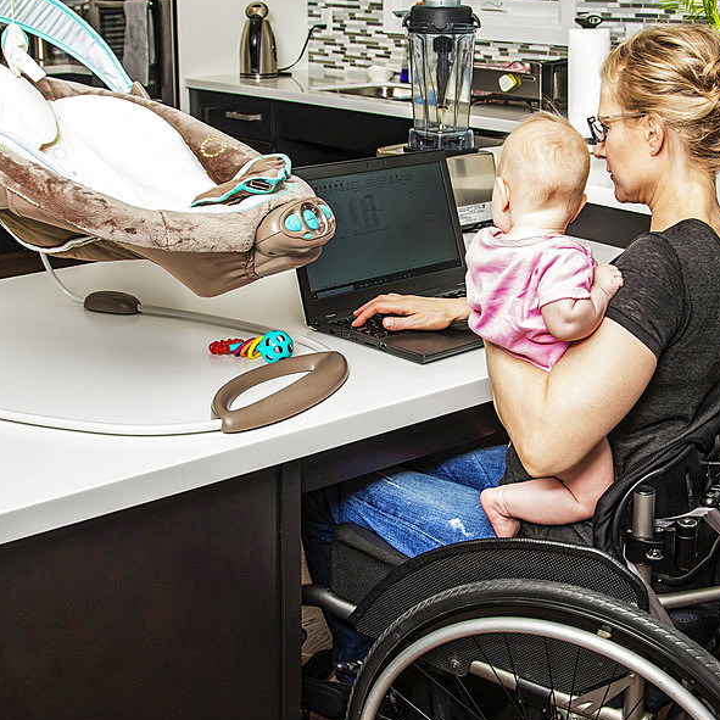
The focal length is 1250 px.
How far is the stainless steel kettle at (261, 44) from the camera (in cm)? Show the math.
Edges: (258, 1), (258, 78)
Real span ≈ 29.0 cm
Span in the image = 78 - 1 = 77 px
Distance from the camera = focal length · real span / span in the image = 1250 · 29.0 / 77 = 470.8 cm
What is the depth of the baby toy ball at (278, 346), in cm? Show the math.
Edges: (257, 346), (294, 346)
Real span ≈ 5.1 cm
Span in the image = 294 - 257 = 37 px
Distance from the camera = focal length · real span / span in the image = 1250 · 5.1 / 37 = 172.3 cm
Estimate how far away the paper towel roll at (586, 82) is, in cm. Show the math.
Edges: (588, 27), (588, 137)
Real span ≈ 26.6 cm
Span in the image = 137 - 27 = 110 px
Distance from the camera = focal length · real span / span in the image = 1250 · 26.6 / 110 = 302.3 cm
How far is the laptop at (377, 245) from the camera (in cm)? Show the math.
Edges: (421, 152), (419, 364)
Real span ≈ 33.1 cm
Span in the image = √((421 - 419)² + (364 - 152)²) = 212 px
Distance from the camera = focal length · real span / span in the image = 1250 · 33.1 / 212 = 195.2 cm
